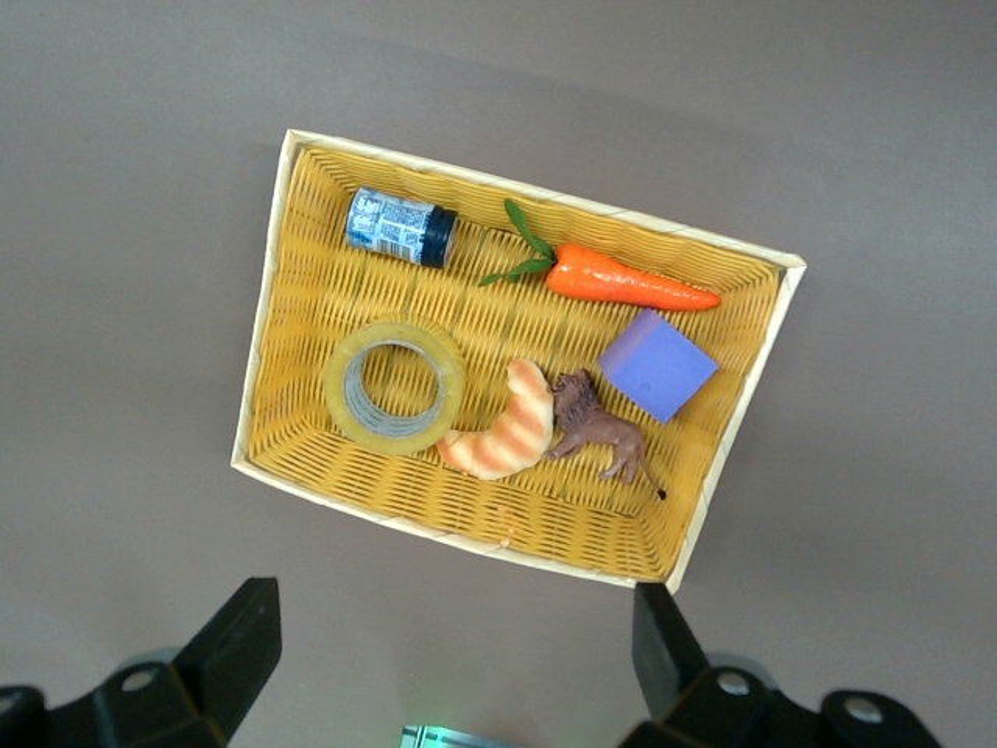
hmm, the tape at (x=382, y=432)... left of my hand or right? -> left
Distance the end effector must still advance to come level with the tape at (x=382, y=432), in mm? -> 343 mm
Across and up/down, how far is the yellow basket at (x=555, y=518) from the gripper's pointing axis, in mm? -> right: 61 mm, down: 107 mm
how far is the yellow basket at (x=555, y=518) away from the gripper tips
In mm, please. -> 377 mm
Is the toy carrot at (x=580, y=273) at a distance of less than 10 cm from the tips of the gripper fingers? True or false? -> false
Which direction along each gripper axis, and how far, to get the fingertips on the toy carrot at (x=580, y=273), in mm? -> right: 75 mm, up: 104 mm, forward: 321 mm
